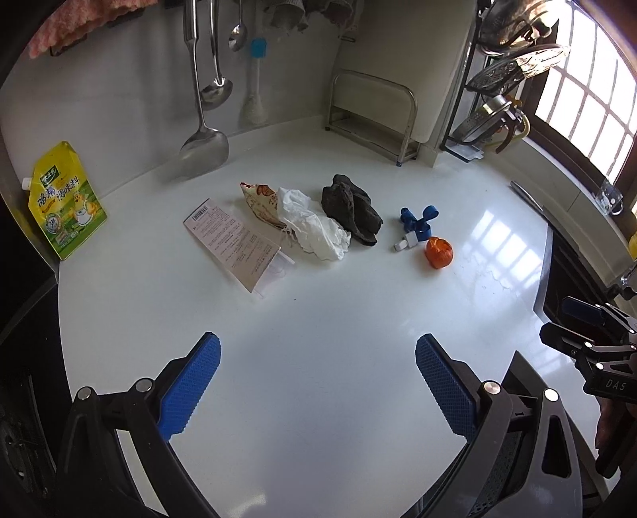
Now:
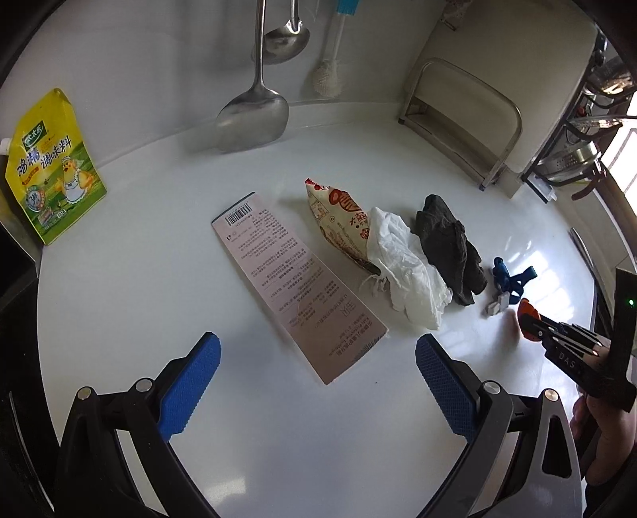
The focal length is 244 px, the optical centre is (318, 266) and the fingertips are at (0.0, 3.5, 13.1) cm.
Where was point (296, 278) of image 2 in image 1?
[235, 240]
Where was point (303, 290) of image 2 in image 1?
[239, 246]
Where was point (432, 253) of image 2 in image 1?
[332, 211]
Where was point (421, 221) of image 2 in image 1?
[326, 193]
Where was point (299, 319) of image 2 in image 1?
[237, 262]
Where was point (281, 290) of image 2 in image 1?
[226, 249]
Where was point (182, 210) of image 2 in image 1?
[164, 219]
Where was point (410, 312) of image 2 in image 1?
[315, 250]
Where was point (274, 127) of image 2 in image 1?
[219, 153]
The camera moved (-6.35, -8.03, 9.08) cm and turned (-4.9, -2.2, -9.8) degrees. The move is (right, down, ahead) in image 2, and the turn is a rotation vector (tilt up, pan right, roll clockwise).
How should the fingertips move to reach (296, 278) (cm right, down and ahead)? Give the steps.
Match in image 1: (235, 240)
Lens distortion: small
With the camera's turn undone = (235, 240) rotated by (4.9, 2.2, 9.8) degrees = (252, 206)
Shift in y = 206 - 278 = -72 px
Pixels from centre = 206 - 266 = -60 px
Depth = (focal length * move down - pixels from centre * move ahead) / shift = (244 * (-8.03) - (-60) * 9.08) / (-72) = (-1959.32 - (-544.8)) / (-72) = -1414.52 / (-72) = 19.6 cm
Right of the camera = (x - centre x) * depth / focal length = (296 - 318) * 19.6 / 244 = -1.8 cm
Down from the camera = (y - centre y) * depth / focal length = (278 - 266) * 19.6 / 244 = 1.0 cm
Offset = (right, down, depth) - fingertips = (-1.8, 1.0, 19.6) - (0.0, 3.5, 13.1) = (-1.8, -2.5, 6.5) cm
Between the fingers? no
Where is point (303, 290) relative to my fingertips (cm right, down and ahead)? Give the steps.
Match in image 1: (239, 246)
Lens distortion: small
With the camera's turn undone = (239, 246) rotated by (4.9, 2.2, 9.8) degrees = (255, 213)
Shift in y = 213 - 290 = -77 px
Pixels from centre = 213 - 266 = -53 px
Depth = (focal length * move down - pixels from centre * move ahead) / shift = (244 * (-8.03) - (-53) * 9.08) / (-77) = (-1959.32 - (-481.24)) / (-77) = -1478.08 / (-77) = 19.2 cm
Right of the camera = (x - centre x) * depth / focal length = (303 - 318) * 19.2 / 244 = -1.2 cm
Down from the camera = (y - centre y) * depth / focal length = (290 - 266) * 19.2 / 244 = 1.9 cm
Offset = (right, down, depth) - fingertips = (-1.2, 1.9, 19.2) - (0.0, 3.5, 13.1) = (-1.2, -1.6, 6.1) cm
Between the fingers? no
